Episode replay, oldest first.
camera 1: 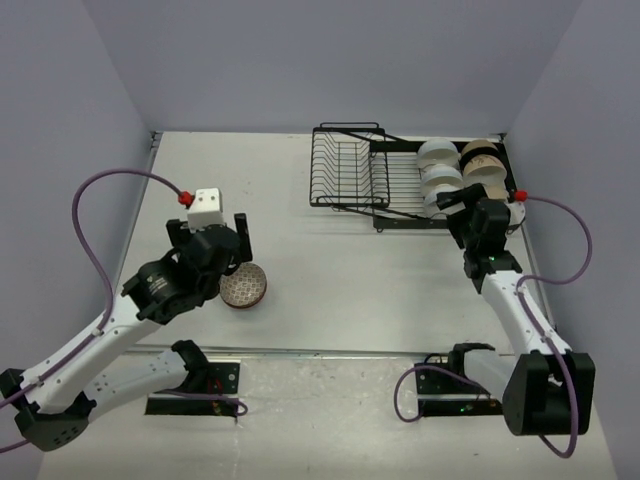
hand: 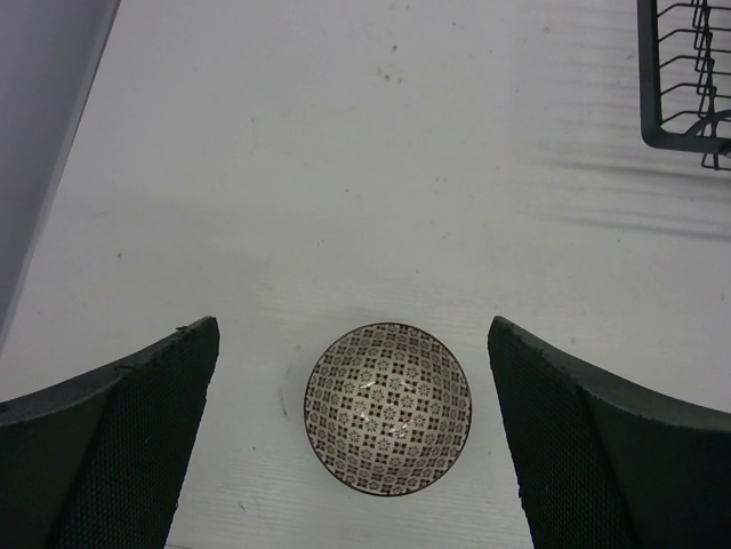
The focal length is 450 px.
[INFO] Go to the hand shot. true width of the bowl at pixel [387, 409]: 11.6 cm
